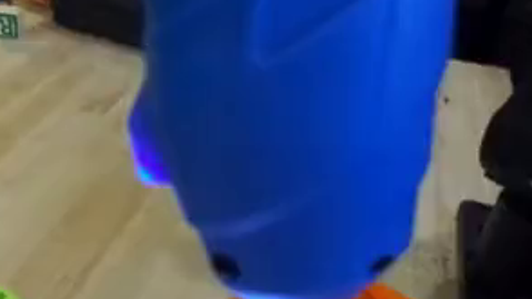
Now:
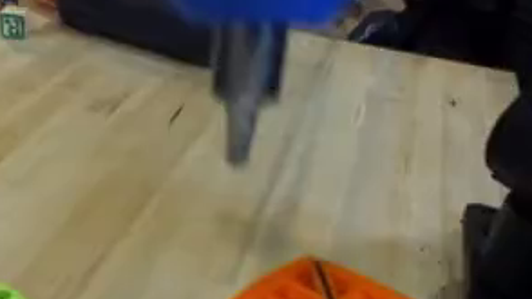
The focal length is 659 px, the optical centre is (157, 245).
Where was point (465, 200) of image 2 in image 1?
[459, 197]
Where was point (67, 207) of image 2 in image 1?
[62, 207]
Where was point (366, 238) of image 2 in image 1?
hidden
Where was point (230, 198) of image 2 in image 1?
hidden
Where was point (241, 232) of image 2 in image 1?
hidden
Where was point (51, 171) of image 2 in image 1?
[45, 171]
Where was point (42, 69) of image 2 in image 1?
[36, 69]
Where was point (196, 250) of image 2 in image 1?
[191, 250]
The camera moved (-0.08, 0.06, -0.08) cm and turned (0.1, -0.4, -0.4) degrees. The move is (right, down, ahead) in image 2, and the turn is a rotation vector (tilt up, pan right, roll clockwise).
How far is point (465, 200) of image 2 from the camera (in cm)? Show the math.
Same point in image 1: (459, 197)
Lens distortion: small
With the camera's turn undone = (459, 197) rotated by (-0.1, 0.4, 0.4) degrees = (465, 200)
Disparity in x = 465 - 465 = 0 px, too small to triangulate
Estimated depth: about 57.5 cm
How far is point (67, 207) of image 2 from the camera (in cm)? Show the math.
Same point in image 1: (62, 207)
Lens distortion: small
With the camera's turn undone = (62, 207) rotated by (-0.1, 0.4, 0.4) degrees = (67, 208)
Disparity in y = 208 - 207 = 1 px, too small to triangulate
Estimated depth: about 51.4 cm
